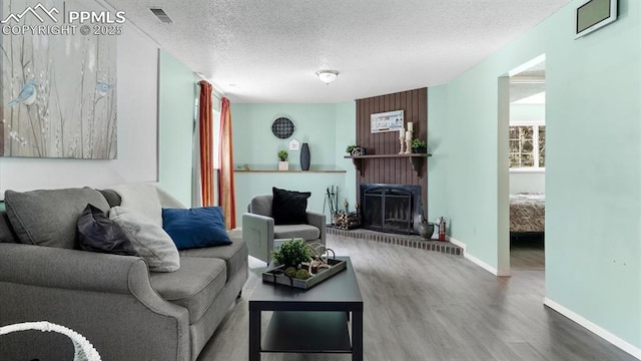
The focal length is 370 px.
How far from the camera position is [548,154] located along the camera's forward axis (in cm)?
309

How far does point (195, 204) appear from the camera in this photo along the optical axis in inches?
183

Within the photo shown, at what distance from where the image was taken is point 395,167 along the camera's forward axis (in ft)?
19.9

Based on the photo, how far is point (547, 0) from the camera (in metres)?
2.79

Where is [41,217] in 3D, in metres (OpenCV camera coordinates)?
(-1.39, 0.18, 1.84)

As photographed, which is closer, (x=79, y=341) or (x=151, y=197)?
(x=79, y=341)

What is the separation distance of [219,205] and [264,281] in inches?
151

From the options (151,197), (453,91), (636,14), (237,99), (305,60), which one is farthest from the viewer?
(237,99)

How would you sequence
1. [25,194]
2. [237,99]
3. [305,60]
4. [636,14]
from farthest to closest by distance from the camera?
1. [237,99]
2. [305,60]
3. [636,14]
4. [25,194]

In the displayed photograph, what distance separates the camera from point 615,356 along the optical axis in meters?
2.19

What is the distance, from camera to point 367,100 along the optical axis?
6453 millimetres

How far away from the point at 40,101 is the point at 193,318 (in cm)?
158

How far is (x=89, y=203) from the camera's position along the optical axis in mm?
2162

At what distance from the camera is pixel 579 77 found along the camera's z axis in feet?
8.90

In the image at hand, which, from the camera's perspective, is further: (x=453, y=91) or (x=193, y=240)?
(x=453, y=91)

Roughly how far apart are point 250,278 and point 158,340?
2.06 m

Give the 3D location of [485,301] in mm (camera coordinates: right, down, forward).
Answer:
(1398, 1024, 3119)

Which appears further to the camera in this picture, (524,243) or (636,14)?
(524,243)

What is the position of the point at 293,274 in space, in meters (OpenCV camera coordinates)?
(-0.15, 0.53, 2.08)

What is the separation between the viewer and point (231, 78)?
5.08 metres

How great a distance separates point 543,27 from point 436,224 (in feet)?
10.1

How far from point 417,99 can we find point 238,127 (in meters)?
3.28

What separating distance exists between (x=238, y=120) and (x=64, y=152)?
463 centimetres
